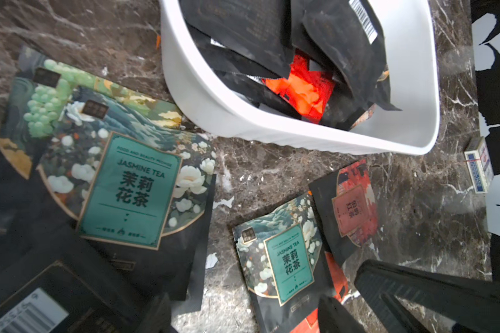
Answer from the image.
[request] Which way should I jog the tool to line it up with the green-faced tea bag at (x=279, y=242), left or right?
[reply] I'm going with right.
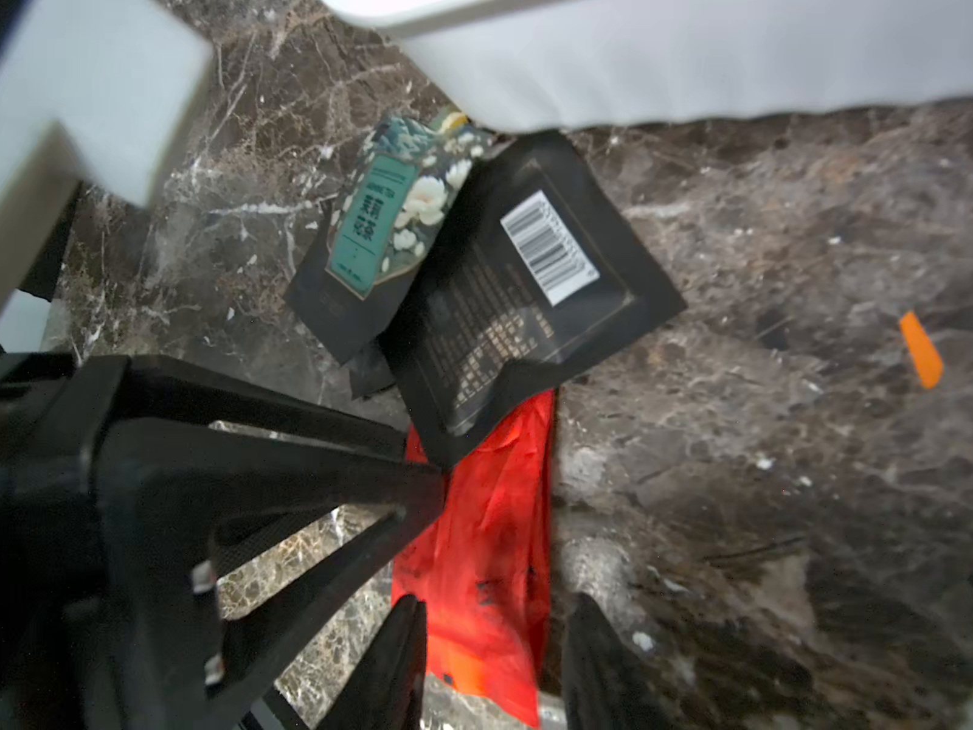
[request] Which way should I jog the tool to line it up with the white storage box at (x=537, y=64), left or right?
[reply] I'm going with right.
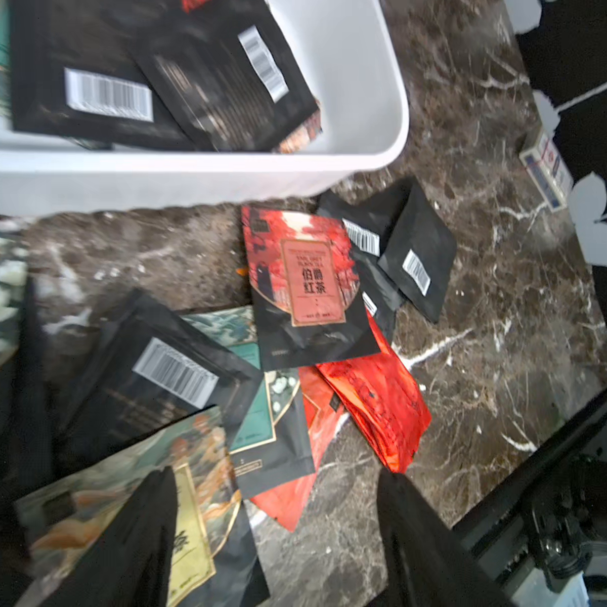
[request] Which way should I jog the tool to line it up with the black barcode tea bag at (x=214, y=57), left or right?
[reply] I'm going with left.
